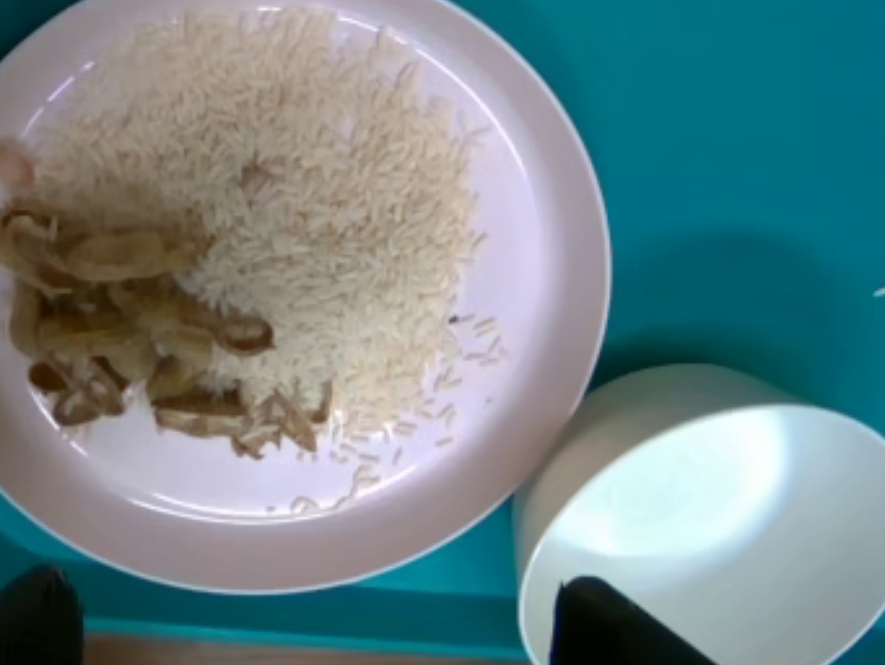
the rice at pixel <250, 131> offset from fingertips: 1.7cm to the left, 2.0cm up and 14.2cm forward
the teal tray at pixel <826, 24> offset from fingertips: 13.9cm to the right, 4.3cm up and 16.9cm forward
gripper approach distance the bowl at pixel <722, 494>: 16.1cm
the bowl at pixel <722, 494> lateral side relative to the gripper: right
the white plate at pixel <216, 520> distance (gripper tips): 17.8cm
